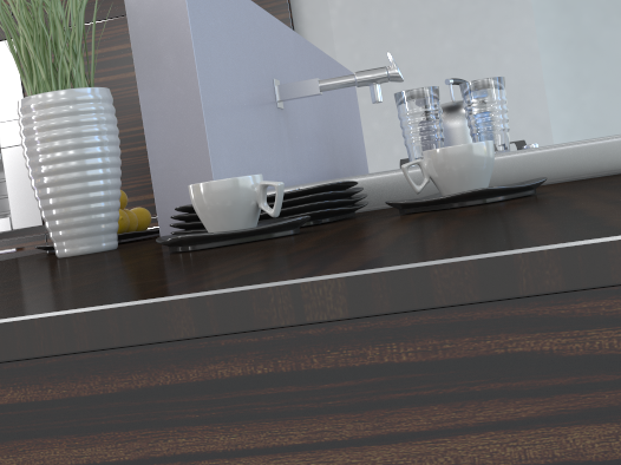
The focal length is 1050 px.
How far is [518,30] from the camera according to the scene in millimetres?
4828

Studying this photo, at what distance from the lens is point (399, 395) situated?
0.49 metres

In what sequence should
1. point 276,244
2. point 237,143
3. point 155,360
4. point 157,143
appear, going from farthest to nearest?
1. point 237,143
2. point 157,143
3. point 276,244
4. point 155,360

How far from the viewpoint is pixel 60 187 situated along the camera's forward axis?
1.53 meters

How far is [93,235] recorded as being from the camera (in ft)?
5.09

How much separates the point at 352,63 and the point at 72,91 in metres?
3.54

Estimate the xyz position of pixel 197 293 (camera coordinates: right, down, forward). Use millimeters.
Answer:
(-54, 29, 495)

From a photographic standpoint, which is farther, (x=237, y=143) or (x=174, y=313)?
(x=237, y=143)

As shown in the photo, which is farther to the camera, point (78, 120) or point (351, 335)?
point (78, 120)

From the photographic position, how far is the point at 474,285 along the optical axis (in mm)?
473

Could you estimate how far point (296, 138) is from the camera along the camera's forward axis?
7.87ft

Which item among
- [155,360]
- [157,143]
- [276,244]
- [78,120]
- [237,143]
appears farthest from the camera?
[237,143]

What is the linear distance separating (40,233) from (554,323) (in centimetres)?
498

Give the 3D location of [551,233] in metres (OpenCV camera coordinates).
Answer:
(0.12, 0.00, 0.54)

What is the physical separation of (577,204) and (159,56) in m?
0.96

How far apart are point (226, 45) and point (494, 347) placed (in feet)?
4.65

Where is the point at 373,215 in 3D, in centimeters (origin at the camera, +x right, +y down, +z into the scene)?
(8, -2, 132)

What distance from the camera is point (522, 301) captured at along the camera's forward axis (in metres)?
0.47

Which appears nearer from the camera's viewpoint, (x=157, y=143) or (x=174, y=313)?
(x=174, y=313)

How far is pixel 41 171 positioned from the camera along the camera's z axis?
1.53 meters

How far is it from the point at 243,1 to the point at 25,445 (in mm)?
1611

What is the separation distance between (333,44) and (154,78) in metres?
3.43

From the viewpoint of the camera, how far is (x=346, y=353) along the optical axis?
489 mm
